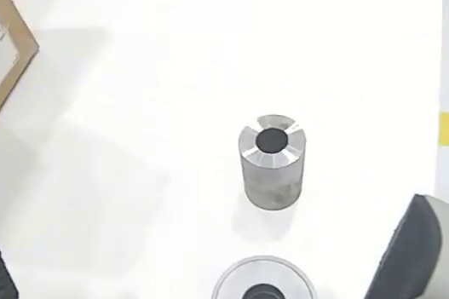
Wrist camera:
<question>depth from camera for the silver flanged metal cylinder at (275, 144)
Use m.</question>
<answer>From where the picture was taken, the silver flanged metal cylinder at (275, 144) is about 0.247 metres away.</answer>
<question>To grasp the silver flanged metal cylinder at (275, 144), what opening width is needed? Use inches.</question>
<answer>For the silver flanged metal cylinder at (275, 144), the width is 1.4 inches.</answer>
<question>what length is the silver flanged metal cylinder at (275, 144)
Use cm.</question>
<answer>Measured end to end, the silver flanged metal cylinder at (275, 144) is approximately 6.1 centimetres.</answer>
